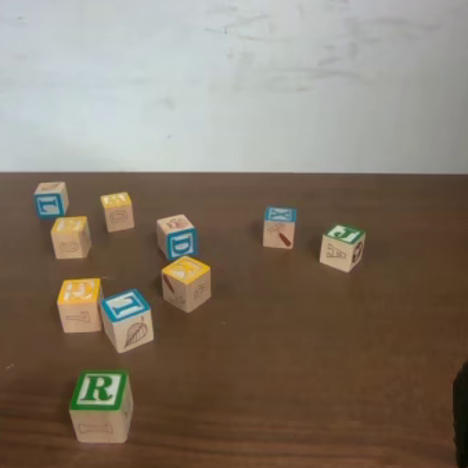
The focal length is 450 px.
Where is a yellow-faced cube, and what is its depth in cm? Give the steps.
Pixel: (184, 274)
Edge pixels: (185, 256), (188, 312)
Size in the image = √((188 − 185)² + (312 − 256)²) = 56 px
Physical size ≈ 4.7 cm
Depth = focal length × physical size / size in the image = 450 × 4.7 / 56 = 37.8 cm
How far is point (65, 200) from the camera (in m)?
0.527
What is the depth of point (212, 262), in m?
0.440
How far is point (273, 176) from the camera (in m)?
0.617
